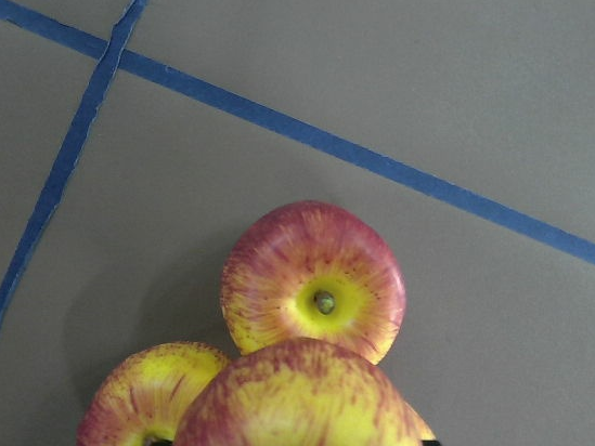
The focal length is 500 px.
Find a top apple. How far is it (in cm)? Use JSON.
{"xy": [301, 396], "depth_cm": 13.2}
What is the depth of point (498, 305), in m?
0.25
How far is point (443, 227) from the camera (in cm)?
24.6
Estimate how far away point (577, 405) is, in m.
0.25
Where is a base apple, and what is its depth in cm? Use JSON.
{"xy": [314, 281], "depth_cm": 19.8}
